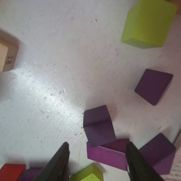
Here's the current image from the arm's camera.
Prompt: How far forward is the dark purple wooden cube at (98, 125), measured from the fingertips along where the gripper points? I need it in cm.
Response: It's 1.7 cm.

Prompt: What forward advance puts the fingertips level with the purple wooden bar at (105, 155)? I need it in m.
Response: 0.026 m ahead.

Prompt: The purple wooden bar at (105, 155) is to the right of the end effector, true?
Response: yes

